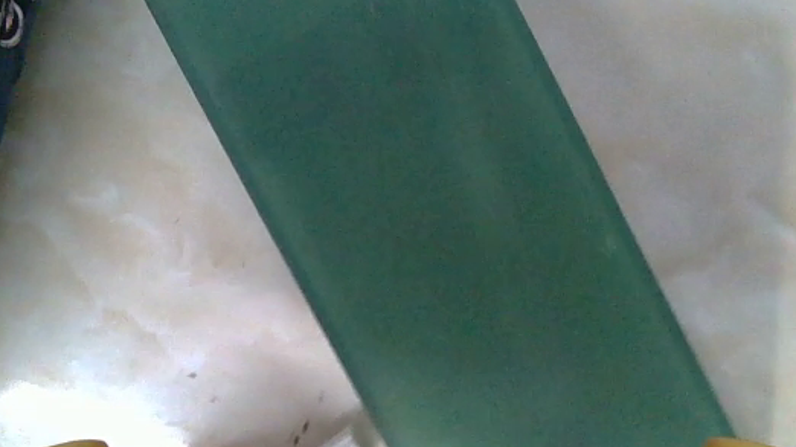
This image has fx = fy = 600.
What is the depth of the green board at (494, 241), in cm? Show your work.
Real span ~ 6.7 cm
Endpoints: (327, 330), (604, 184)
Span in pixels = sqrt((604 - 327)**2 + (330 - 184)**2) = 313 px
Distance = focal length * real span / span in pixels = 600 * 6.7 / 313 = 12.8 cm
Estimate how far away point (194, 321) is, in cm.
15.4
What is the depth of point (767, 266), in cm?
14.6
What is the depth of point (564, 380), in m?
0.130
